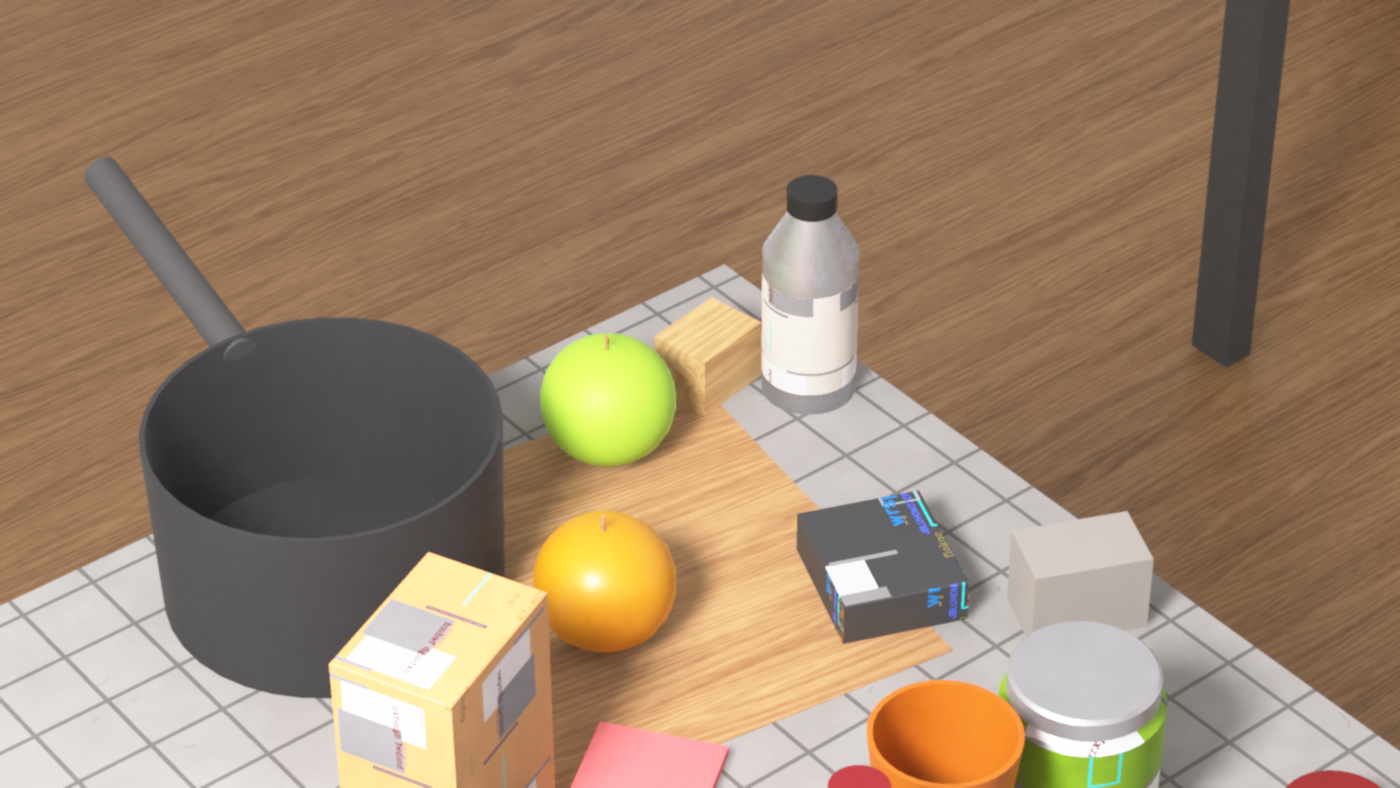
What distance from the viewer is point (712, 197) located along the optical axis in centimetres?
370.1

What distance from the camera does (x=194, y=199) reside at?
3.701 m

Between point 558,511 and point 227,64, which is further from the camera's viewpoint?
point 227,64

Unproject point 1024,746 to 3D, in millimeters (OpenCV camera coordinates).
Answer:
(166, 180, 1833)

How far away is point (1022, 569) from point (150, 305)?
173.1cm

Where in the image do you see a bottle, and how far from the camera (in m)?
(810, 303), 2.117 m

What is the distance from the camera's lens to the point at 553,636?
2.009 metres

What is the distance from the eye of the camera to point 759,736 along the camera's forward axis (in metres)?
1.945

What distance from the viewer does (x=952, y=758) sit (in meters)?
1.849

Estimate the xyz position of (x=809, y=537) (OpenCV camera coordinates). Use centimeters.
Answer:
(6.2, 8.1, 203.4)

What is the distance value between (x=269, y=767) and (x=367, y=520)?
20.6 centimetres

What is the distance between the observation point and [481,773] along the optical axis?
1.795 m

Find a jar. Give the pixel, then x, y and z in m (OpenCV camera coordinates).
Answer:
(1087, 707), at (0.196, 0.159, 1.818)

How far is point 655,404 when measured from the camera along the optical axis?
6.861 feet

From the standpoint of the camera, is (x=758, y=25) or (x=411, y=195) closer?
(x=411, y=195)

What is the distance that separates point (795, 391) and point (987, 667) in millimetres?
251

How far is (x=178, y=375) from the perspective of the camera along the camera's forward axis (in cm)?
201.4

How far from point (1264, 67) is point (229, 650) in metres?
1.568

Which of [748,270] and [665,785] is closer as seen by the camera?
[665,785]
